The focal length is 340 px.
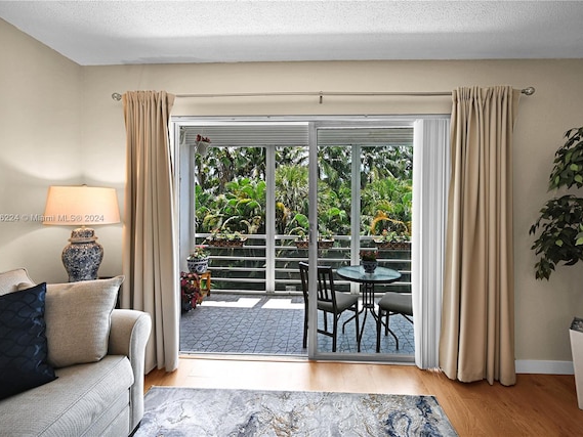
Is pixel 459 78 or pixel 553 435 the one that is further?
pixel 459 78

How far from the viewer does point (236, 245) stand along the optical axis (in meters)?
5.21

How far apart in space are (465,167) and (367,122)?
871 mm

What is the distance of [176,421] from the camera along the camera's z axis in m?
2.17

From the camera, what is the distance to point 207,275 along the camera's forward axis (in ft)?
16.2

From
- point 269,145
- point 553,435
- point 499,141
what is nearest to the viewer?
point 553,435

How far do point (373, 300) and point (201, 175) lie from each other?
11.7 feet

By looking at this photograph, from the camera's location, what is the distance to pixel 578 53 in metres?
2.62

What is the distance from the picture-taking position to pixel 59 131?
2.81 meters

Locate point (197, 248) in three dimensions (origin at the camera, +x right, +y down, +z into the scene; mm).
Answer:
(-1426, 450, 5176)

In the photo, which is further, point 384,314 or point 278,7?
point 384,314

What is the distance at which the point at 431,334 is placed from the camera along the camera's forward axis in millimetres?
2831

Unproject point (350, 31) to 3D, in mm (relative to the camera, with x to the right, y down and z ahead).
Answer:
(423, -1330, 2390)

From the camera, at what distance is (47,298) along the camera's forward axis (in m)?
1.86

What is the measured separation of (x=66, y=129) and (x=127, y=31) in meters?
1.01

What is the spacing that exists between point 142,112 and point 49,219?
1.07 metres

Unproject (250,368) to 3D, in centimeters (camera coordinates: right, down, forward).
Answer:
(-34, 126, 285)

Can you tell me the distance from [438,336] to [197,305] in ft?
9.99

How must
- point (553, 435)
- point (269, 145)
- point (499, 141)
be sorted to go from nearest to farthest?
1. point (553, 435)
2. point (499, 141)
3. point (269, 145)

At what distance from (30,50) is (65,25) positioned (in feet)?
1.28

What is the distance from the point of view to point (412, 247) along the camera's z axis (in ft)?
9.51

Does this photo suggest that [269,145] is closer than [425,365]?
No

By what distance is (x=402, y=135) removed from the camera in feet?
9.44
